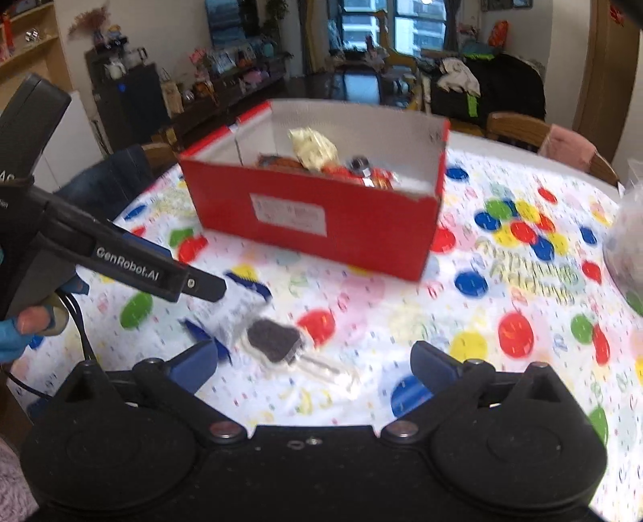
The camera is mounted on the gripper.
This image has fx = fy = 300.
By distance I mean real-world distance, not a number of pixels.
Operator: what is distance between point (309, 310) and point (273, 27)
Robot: Around 186.0 inches, point to point.
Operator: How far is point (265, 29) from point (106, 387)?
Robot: Estimated: 190.8 inches.
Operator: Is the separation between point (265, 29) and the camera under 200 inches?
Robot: Yes.
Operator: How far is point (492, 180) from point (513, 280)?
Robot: That's roughly 9.0 inches.
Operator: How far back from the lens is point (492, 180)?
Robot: 16.6 inches, roughly.
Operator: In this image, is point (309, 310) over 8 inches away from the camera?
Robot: Yes.
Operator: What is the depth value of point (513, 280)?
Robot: I'd say 11.1 inches.
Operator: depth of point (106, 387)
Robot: Point (106, 387) sits about 2.4 inches away.
